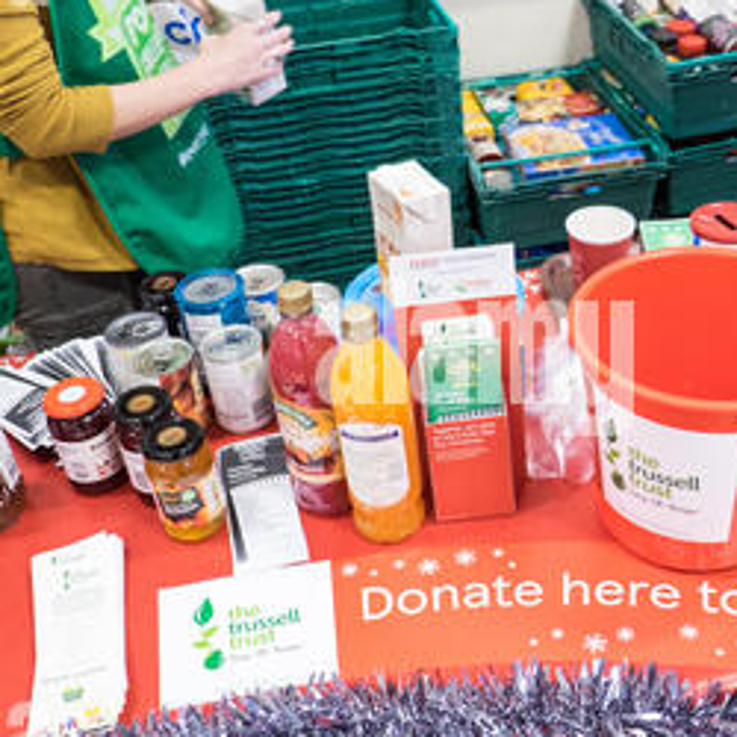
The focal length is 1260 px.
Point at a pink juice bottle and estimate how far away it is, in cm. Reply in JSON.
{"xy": [308, 402], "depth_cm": 118.4}
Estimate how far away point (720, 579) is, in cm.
120.2
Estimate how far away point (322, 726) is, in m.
1.101
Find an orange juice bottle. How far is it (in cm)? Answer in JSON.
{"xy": [375, 431], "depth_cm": 113.6}
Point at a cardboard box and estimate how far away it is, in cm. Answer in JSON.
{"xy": [467, 299], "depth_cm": 115.8}
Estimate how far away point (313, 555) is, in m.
1.245
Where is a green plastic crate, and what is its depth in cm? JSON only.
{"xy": [726, 72], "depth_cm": 234.2}
